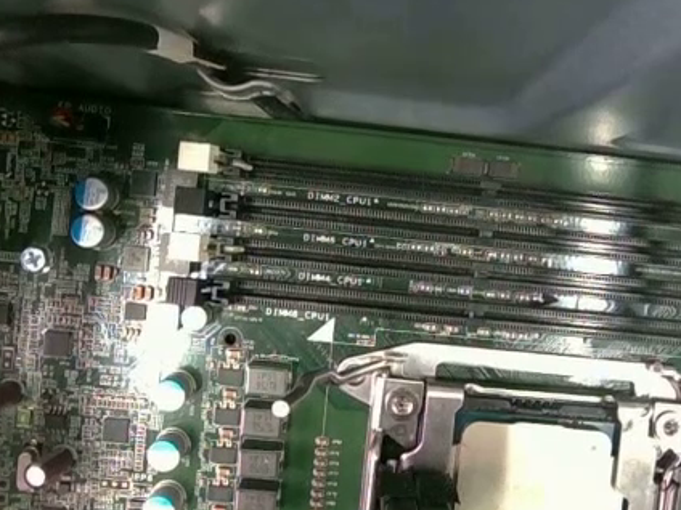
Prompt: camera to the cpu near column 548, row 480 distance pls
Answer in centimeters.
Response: 15.7

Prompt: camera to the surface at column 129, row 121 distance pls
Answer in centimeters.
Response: 16.3

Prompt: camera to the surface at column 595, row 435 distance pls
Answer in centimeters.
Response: 15.6

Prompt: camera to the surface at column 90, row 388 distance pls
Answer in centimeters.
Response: 16.5

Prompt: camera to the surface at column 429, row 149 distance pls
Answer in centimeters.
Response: 16.1

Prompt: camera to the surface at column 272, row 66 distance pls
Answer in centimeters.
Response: 13.4

